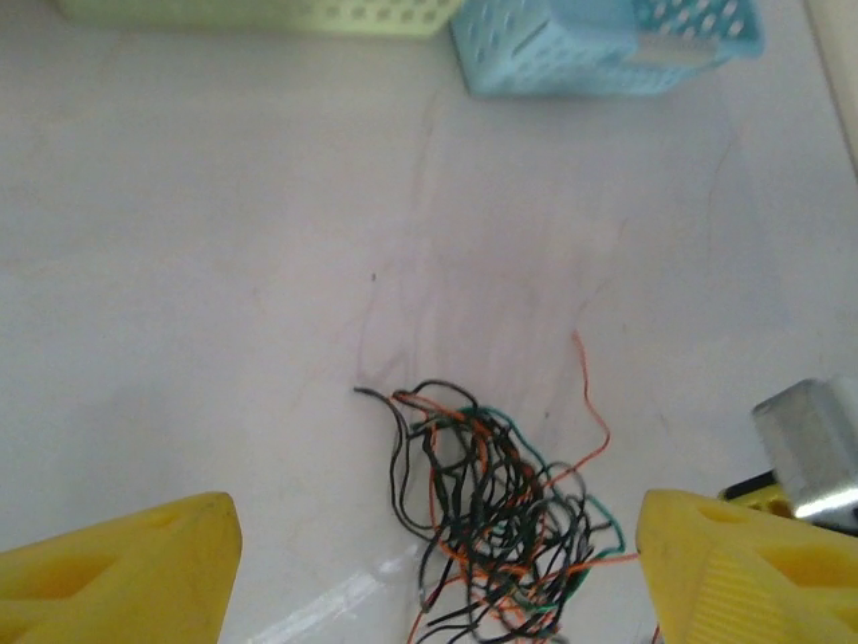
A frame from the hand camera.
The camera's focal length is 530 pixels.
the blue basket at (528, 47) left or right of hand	right
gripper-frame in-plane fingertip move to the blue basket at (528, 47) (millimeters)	49 right, then 82 up
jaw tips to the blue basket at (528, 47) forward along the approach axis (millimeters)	245
